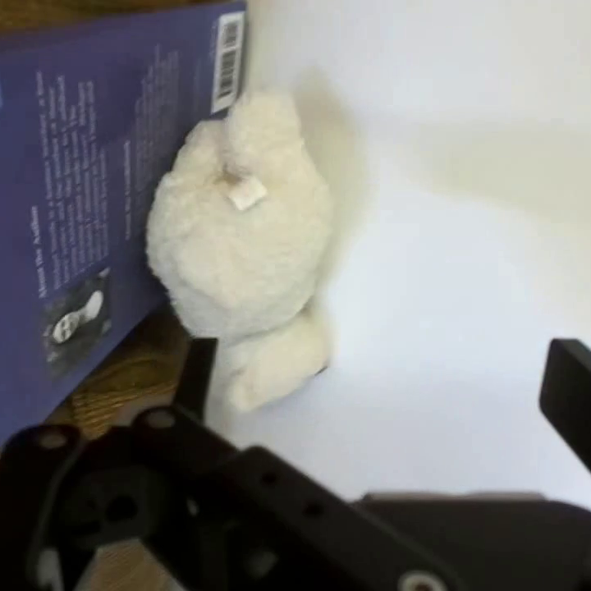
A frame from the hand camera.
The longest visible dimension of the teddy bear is 156 mm.
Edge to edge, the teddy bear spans 95 mm.
